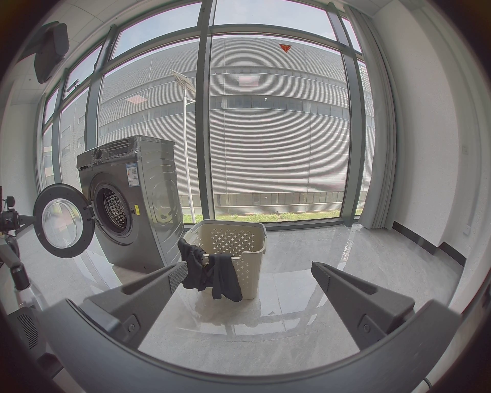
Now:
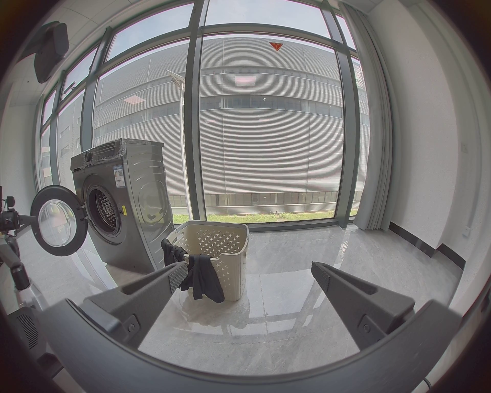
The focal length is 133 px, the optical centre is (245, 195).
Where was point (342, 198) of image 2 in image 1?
[347, 198]
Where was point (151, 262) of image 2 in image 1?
[163, 262]
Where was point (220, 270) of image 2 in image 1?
[240, 269]
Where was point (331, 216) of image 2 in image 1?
[336, 215]
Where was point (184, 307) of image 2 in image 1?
[198, 307]
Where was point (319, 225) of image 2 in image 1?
[326, 224]
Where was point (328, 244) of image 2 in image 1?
[335, 242]
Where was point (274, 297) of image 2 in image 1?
[289, 294]
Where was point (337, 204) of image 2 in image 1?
[343, 204]
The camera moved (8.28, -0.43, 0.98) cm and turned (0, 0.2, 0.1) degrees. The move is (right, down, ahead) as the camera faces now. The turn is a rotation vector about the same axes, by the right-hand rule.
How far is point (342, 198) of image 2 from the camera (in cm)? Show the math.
Same point in image 1: (347, 198)
Lens distortion: too large to triangulate
Depth ≈ 124.1 cm
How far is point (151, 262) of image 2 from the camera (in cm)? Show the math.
Same point in image 1: (163, 262)
Lens distortion: too large to triangulate
Depth ≈ 65.6 cm
